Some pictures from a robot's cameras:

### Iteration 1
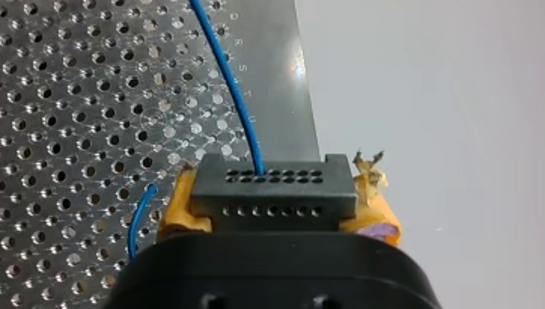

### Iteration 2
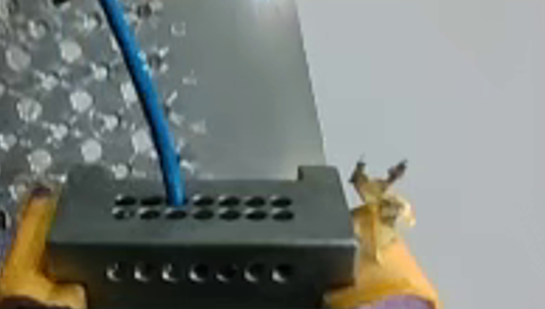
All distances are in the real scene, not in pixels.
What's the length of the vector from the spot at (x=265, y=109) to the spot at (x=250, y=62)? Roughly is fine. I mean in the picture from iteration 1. Best guess: 4 cm.
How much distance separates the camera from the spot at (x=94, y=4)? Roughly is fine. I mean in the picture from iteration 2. I'd say 33 cm.
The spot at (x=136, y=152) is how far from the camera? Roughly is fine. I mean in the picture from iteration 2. The depth is 34 cm.
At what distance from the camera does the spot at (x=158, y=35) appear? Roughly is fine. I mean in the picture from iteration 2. The spot at (x=158, y=35) sits about 34 cm away.
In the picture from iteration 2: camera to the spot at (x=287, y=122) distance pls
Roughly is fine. 36 cm.
